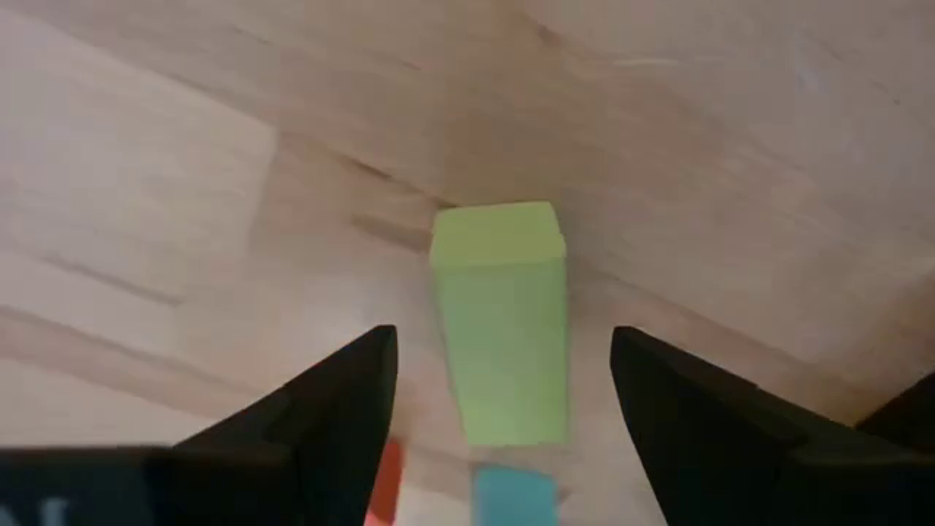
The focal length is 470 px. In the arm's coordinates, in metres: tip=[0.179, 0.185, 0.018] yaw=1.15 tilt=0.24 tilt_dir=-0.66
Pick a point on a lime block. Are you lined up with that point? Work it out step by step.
Lime block: at (501, 322)
Where the gripper would land: (511, 336)
Gap right in the image ≈ -0.003 m
Gap up in the image ≈ 0.003 m
Image right, in the arm's axes = (cos(yaw), sin(yaw)) = (cos(1.15), sin(1.15)) = (0.408, 0.913)
Image up, in the arm's axes = (-sin(yaw), cos(yaw)) = (-0.913, 0.408)
Move = gap right × image right + gap up × image up = -0.003 × (0.408, 0.913) + 0.003 × (-0.913, 0.408) = (-0.004, -0.002) m
Goal = tip + move = (0.179, 0.185) + (-0.004, -0.002) = (0.175, 0.183) m
Length of the move = √((-0.004)² + (-0.002)²) = 0.004 m
Lined up (within 0.02 m)? 0.004 < 0.02, so yes
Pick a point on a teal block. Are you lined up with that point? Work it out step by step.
Teal block: at (510, 494)
Where the gripper would land: (511, 336)
Gap right in the image ≈ 0.005 m
Gap up in the image ≈ -0.088 m
Image right, in the arm's axes = (cos(yaw), sin(yaw)) = (cos(1.15), sin(1.15)) = (0.408, 0.913)
Image up, in the arm's axes = (-sin(yaw), cos(yaw)) = (-0.913, 0.408)
Move = gap right × image right + gap up × image up = 0.005 × (0.408, 0.913) + (-0.088) × (-0.913, 0.408) = (0.082, -0.031) m
Goal = tip + move = (0.179, 0.185) + (0.082, -0.031) = (0.261, 0.154) m
Length of the move = √(0.082² + (-0.031)²) = 0.088 m
Lined up (within 0.02 m)? 0.088 ≥ 0.02, so no
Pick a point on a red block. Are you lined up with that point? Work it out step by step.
Red block: at (389, 475)
Where the gripper would land: (511, 336)
Gap right in the image ≈ -0.038 m
Gap up in the image ≈ -0.077 m
Image right, in the arm's axes = (cos(yaw), sin(yaw)) = (cos(1.15), sin(1.15)) = (0.408, 0.913)
Image up, in the arm's axes = (-sin(yaw), cos(yaw)) = (-0.913, 0.408)
Move = gap right × image right + gap up × image up = -0.038 × (0.408, 0.913) + (-0.077) × (-0.913, 0.408) = (0.055, -0.066) m
Goal = tip + move = (0.179, 0.185) + (0.055, -0.066) = (0.234, 0.119) m
Length of the move = √(0.055² + (-0.066)²) = 0.086 m
Lined up (within 0.02 m)? 0.086 ≥ 0.02, so no
